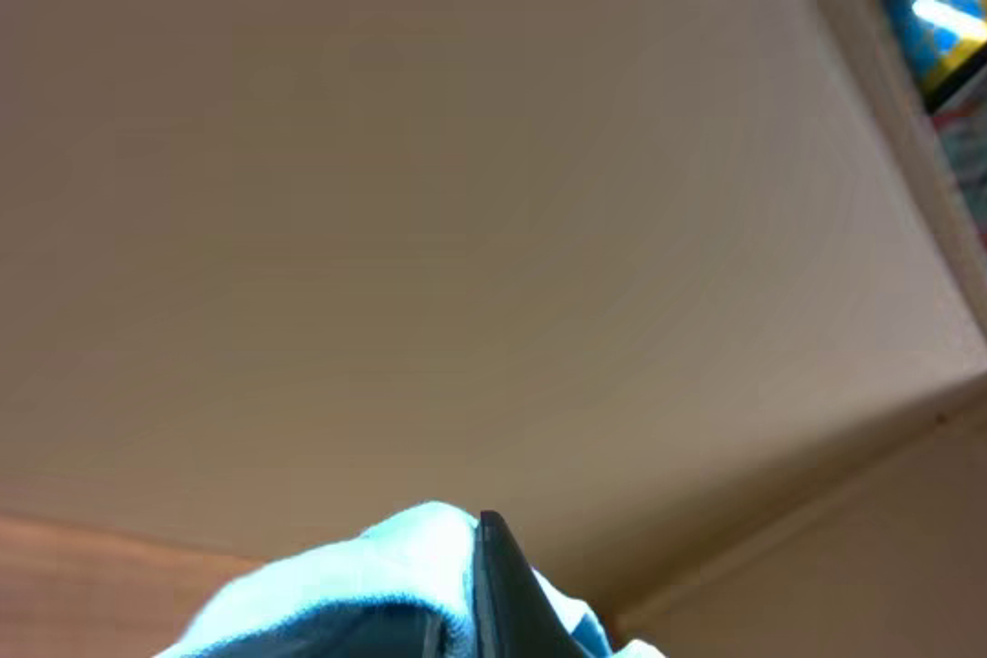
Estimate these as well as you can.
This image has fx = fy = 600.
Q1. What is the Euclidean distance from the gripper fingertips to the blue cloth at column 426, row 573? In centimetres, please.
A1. 2.4

